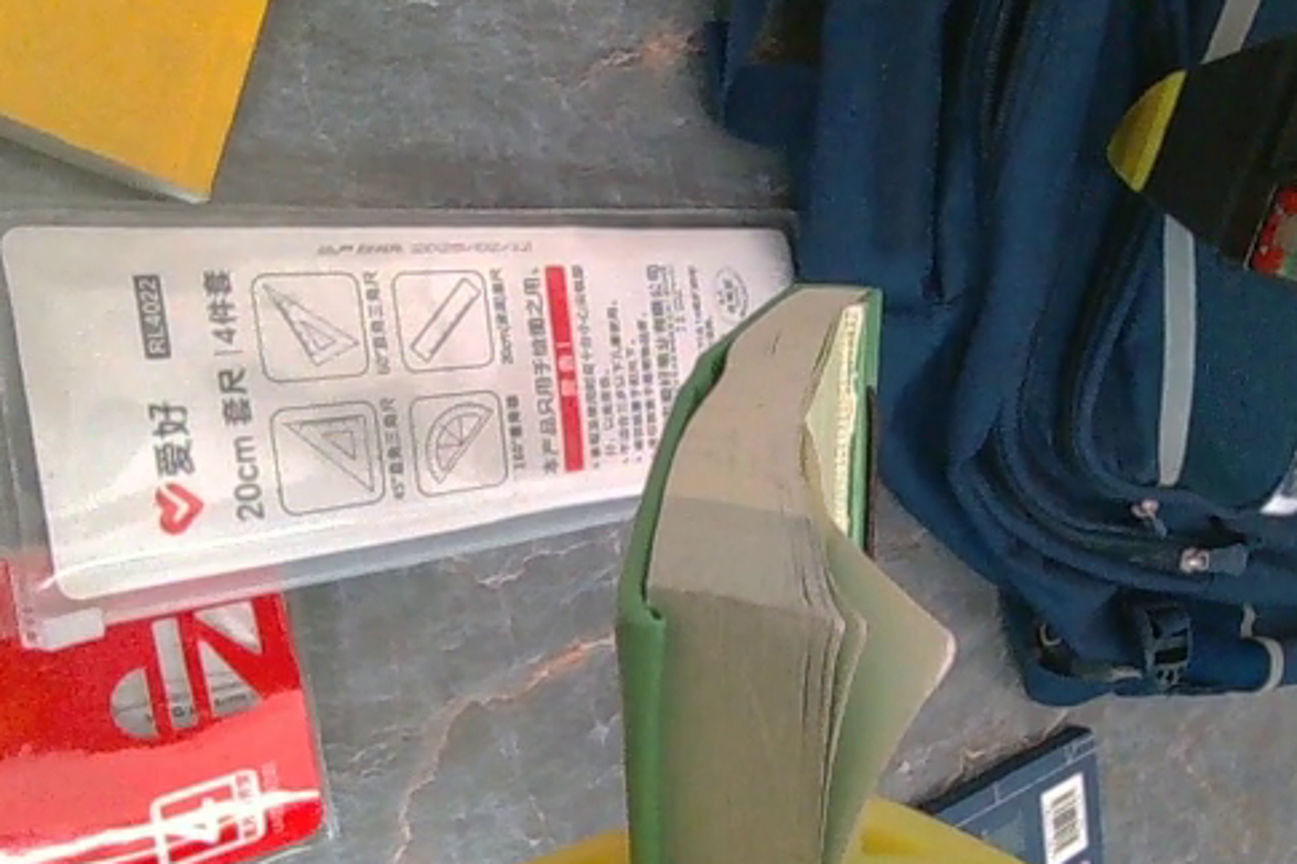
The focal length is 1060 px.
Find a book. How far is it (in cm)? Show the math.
Position in the image: (776, 659)
Edge pixels: (628, 707), (932, 687)
Span in pixels = √((932 - 628)² + (707 - 687)²) = 305 px
Physical span ≈ 1.9 cm
Distance = focal length × physical span / span in pixels = 1060 × 1.9 / 305 = 6.6 cm
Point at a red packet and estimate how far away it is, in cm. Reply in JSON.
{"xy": [52, 790], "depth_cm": 21.1}
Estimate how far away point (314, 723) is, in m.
0.248
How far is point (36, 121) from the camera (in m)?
0.200
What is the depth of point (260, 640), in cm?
23.7
